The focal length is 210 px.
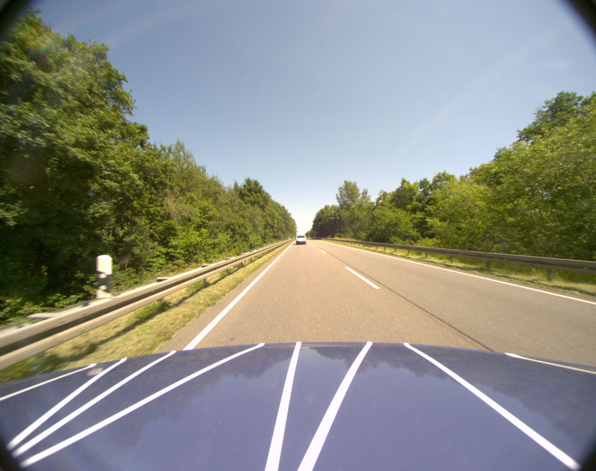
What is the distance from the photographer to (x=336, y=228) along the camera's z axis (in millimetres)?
75723

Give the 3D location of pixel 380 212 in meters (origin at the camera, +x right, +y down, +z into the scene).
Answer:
(12.51, -3.90, 32.21)

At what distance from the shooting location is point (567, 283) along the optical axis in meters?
7.00

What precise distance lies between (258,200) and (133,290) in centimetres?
2636

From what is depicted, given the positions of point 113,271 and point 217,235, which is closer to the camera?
point 113,271

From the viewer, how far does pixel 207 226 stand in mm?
16365

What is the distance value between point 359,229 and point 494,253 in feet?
157

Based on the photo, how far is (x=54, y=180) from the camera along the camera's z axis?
16.0 ft

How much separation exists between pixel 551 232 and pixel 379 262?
305 inches

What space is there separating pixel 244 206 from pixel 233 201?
61.8 inches

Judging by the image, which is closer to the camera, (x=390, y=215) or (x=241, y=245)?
(x=241, y=245)

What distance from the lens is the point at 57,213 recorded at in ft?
18.2

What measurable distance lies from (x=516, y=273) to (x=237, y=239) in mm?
20272

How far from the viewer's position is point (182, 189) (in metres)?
16.5

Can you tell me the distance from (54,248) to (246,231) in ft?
58.7

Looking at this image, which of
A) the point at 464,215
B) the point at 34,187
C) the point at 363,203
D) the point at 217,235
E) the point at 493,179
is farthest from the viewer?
the point at 363,203

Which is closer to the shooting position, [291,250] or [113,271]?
[113,271]

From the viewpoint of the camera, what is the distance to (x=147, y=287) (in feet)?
22.8

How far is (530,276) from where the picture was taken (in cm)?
808

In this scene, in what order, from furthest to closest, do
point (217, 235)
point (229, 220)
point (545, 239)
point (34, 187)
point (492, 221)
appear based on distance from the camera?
1. point (229, 220)
2. point (217, 235)
3. point (492, 221)
4. point (545, 239)
5. point (34, 187)

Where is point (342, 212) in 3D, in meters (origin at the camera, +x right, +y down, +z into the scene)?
(14.22, -8.26, 69.58)

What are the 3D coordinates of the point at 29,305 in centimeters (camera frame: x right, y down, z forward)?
(-756, 191, 587)

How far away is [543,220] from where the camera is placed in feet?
31.6
